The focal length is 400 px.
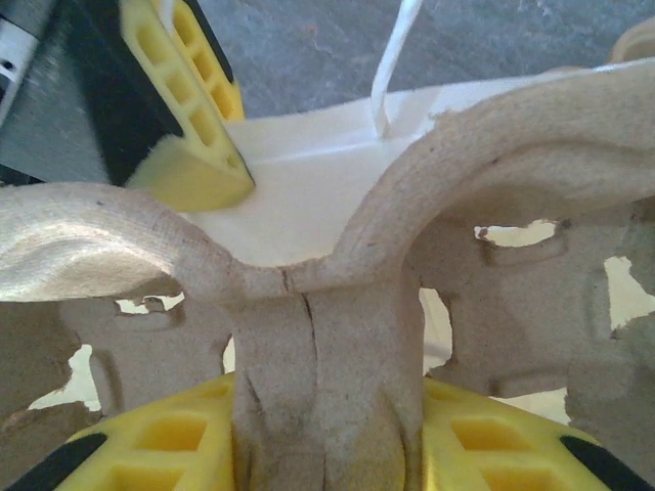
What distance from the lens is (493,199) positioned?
7.5cm

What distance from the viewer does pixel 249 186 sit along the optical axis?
13.3cm

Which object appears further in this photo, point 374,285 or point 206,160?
point 206,160

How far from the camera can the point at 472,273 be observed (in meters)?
0.09

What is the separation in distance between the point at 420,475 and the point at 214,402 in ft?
0.13

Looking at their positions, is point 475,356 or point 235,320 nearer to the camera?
point 235,320

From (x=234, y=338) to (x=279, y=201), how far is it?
0.08m

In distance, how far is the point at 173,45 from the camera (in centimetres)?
11.0

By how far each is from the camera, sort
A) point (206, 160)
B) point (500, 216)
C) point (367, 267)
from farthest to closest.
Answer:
point (206, 160)
point (500, 216)
point (367, 267)

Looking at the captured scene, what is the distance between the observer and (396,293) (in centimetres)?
6.5

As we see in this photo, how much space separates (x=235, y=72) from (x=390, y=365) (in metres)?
0.46

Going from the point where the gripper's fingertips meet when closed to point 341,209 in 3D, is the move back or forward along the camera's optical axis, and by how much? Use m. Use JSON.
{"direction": "forward", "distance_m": 0.039}

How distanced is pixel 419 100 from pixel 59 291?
0.330 feet

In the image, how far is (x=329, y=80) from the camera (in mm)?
427

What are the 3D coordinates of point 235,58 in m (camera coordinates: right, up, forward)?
(-0.110, 0.210, 0.455)

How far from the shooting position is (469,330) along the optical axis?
91 millimetres

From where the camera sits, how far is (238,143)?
13.0 cm

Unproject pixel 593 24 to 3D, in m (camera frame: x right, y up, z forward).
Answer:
(0.259, 0.217, 0.393)

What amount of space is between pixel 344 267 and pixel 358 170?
6.8 cm

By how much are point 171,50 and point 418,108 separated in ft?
0.23

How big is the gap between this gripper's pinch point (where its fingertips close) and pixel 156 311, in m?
0.05

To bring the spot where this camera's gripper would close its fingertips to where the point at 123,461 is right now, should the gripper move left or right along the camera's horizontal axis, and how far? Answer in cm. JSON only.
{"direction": "left", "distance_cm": 3.1}

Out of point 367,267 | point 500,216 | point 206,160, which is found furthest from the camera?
point 206,160

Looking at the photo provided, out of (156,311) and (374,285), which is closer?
(374,285)

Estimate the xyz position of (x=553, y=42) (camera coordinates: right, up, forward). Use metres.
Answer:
(0.221, 0.199, 0.395)

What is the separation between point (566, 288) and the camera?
0.294ft

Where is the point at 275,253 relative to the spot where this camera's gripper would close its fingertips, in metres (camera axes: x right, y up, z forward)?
(-0.021, 0.031, 0.052)
